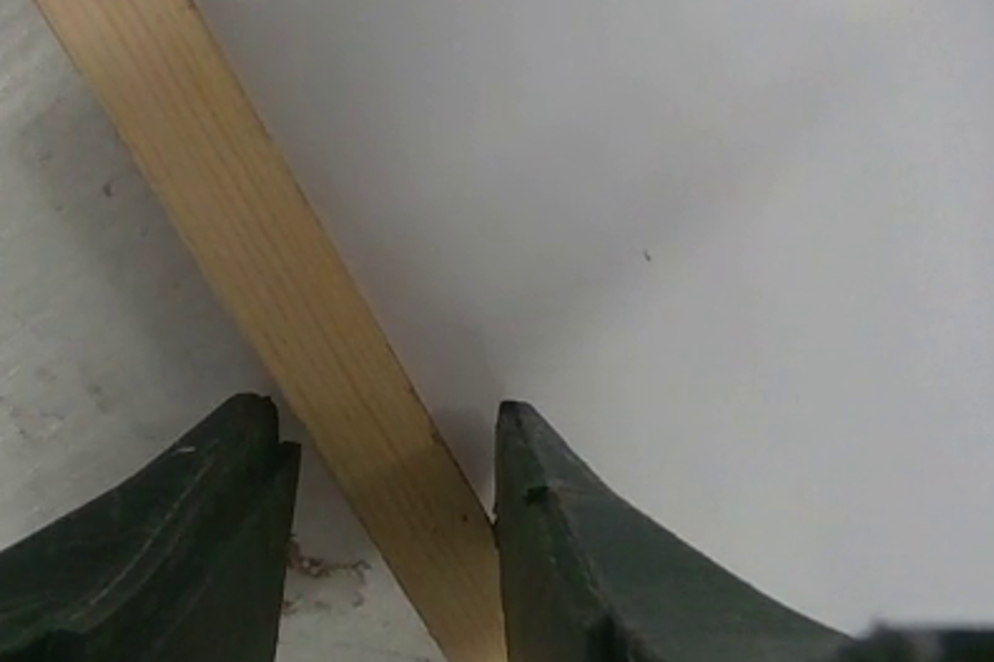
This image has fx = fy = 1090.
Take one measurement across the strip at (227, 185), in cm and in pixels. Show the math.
True size ≈ 1.4 cm
Endpoints: (174, 218), (279, 154)
Size in pixels = √((279 − 174)² + (218 − 154)²) = 123 px
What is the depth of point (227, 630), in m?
0.106
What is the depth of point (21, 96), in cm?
13.5
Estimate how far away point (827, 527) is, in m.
0.182
